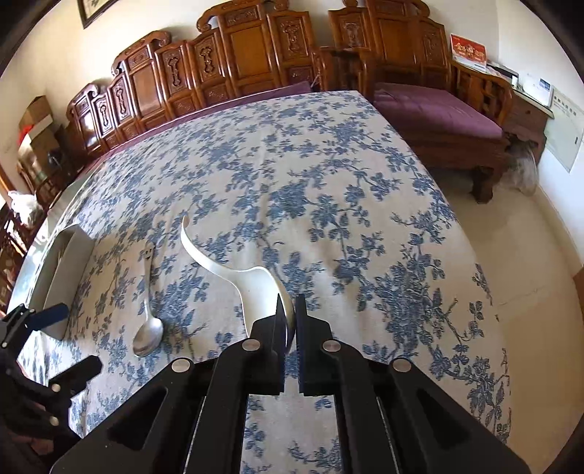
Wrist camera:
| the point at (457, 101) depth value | 0.679 m. |
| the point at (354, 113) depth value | 0.402 m. |
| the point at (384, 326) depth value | 0.161 m. |
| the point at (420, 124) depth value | 0.583 m. |
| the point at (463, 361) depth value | 0.125 m. |
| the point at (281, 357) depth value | 0.075 m. |
